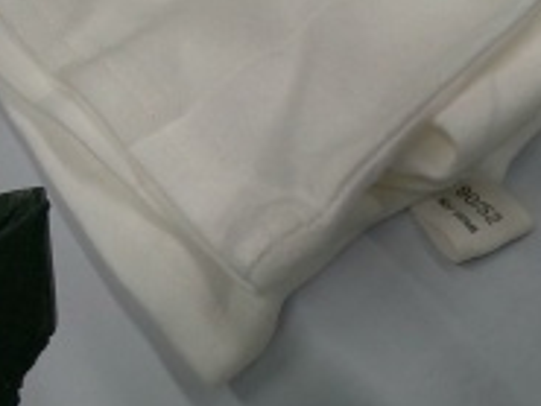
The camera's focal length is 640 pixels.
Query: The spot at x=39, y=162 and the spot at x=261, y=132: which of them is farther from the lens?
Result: That would be the spot at x=39, y=162.
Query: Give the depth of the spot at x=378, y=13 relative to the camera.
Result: I'd say 158 millimetres.
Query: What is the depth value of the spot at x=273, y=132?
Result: 145 millimetres.
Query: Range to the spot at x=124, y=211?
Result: Close to 155 millimetres.
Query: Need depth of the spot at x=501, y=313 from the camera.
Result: Close to 142 millimetres.
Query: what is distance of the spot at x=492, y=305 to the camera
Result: Approximately 143 millimetres.
